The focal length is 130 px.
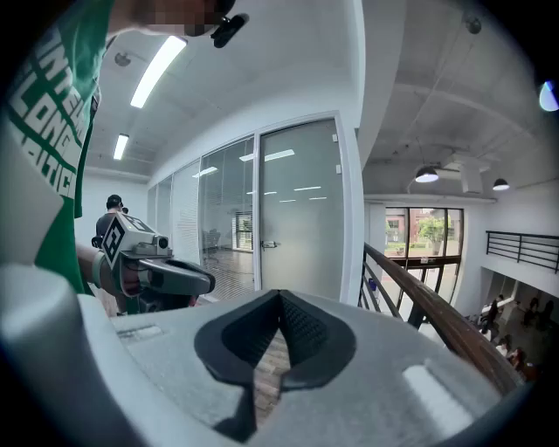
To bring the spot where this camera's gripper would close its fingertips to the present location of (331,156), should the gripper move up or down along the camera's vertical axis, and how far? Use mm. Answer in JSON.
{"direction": "up", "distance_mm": 693}

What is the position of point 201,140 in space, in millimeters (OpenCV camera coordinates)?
(-1373, -1430, 1863)

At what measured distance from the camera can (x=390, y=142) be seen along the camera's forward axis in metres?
2.398

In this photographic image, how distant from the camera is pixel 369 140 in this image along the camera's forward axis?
113.8cm

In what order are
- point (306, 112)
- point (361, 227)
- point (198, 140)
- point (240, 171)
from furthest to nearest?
point (198, 140)
point (240, 171)
point (306, 112)
point (361, 227)

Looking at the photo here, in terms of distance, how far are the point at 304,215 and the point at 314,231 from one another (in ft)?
0.602

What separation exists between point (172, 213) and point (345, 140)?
309.5cm

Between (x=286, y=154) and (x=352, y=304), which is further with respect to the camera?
(x=286, y=154)

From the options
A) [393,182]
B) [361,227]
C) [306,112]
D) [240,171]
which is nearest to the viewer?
[361,227]

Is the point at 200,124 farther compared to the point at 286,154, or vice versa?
the point at 200,124

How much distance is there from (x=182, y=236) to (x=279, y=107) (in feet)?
8.194

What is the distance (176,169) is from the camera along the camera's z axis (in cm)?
219.9

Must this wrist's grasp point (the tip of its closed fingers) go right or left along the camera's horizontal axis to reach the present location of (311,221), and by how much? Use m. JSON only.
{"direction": "right", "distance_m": 0.292}

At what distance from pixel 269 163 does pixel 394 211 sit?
179.21 inches

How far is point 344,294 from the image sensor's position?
3.496 ft

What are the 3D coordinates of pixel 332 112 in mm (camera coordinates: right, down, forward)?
(519, -1139, 1065)

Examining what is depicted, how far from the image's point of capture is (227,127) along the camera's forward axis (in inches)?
63.23

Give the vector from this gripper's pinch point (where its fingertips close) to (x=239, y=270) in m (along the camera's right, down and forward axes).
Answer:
(-0.508, 0.520, 1.452)

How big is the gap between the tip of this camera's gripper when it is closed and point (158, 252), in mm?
193

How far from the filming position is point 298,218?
4.229 feet

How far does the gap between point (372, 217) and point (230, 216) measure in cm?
393.0

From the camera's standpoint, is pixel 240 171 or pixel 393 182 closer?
pixel 240 171

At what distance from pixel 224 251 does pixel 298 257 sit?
994 mm

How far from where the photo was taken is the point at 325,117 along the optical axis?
1101 millimetres

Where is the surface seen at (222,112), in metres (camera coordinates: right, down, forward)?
(-0.957, -1.819, 1.674)

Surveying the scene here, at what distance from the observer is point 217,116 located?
171.3 centimetres

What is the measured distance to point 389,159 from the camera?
9.933 feet
